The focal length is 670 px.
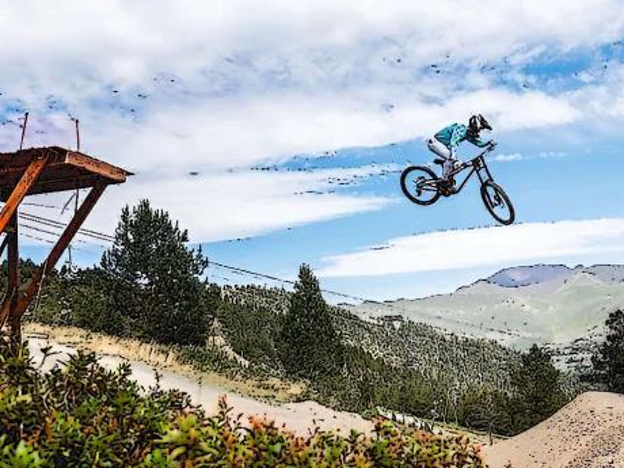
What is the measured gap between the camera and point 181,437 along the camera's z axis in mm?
3682

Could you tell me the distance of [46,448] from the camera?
3.77m

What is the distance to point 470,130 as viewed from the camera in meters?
9.87

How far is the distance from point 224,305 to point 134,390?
200 ft

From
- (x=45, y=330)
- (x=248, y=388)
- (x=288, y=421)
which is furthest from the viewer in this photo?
(x=45, y=330)

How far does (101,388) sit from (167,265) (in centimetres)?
3131

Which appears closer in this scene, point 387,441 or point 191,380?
point 387,441

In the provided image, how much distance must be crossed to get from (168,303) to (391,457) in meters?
31.8

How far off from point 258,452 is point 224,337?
4654 centimetres

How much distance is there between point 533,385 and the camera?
31120mm

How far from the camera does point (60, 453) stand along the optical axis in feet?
12.5

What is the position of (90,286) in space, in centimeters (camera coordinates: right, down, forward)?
(-1279, 312, 3953)

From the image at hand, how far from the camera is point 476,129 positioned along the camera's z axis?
9.71 meters

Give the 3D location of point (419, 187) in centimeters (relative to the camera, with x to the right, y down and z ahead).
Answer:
(182, -76, 1122)

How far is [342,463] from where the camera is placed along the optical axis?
12.2 ft

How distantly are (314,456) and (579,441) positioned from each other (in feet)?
34.3

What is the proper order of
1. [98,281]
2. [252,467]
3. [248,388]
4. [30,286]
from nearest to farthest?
[252,467] → [30,286] → [248,388] → [98,281]

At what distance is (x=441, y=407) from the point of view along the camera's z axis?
37.8 metres

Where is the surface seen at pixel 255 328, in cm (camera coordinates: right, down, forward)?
(-499, 858, 6017)

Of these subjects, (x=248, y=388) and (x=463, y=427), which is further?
(x=463, y=427)

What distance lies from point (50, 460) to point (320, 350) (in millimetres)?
33234

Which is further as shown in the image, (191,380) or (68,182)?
(191,380)

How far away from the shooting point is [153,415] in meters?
4.25
